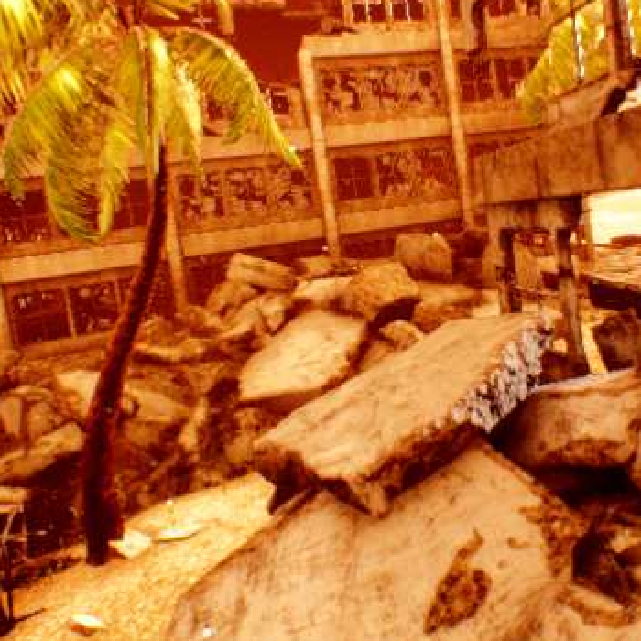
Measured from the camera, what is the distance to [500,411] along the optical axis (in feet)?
18.1

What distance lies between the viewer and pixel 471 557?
13.9 feet

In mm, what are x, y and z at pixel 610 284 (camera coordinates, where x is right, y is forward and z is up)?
(4275, 8036, 516)

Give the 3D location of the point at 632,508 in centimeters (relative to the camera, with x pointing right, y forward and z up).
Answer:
(240, 434, -144)

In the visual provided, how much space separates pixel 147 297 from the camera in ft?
27.4

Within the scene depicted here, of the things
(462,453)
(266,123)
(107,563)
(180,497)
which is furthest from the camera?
(180,497)

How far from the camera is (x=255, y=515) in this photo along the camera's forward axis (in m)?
8.49

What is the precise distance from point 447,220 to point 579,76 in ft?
50.8

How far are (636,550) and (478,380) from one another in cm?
193

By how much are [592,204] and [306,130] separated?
141ft

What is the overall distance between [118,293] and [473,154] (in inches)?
767

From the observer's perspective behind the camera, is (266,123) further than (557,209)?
Yes

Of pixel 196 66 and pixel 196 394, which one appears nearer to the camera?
pixel 196 66

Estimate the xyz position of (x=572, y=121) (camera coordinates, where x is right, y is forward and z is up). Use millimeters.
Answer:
(2542, 5415, 2009)

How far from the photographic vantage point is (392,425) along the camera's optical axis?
544 centimetres

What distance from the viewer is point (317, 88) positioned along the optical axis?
63.6ft

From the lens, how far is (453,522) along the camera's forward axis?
4.55 m

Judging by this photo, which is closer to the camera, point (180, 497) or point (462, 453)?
point (462, 453)

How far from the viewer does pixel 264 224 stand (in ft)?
65.1

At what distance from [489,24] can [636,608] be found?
2129cm

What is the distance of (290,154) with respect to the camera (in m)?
9.94

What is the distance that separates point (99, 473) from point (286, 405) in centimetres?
484

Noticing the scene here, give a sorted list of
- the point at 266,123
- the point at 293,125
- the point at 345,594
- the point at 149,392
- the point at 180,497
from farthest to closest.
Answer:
the point at 293,125
the point at 149,392
the point at 180,497
the point at 266,123
the point at 345,594
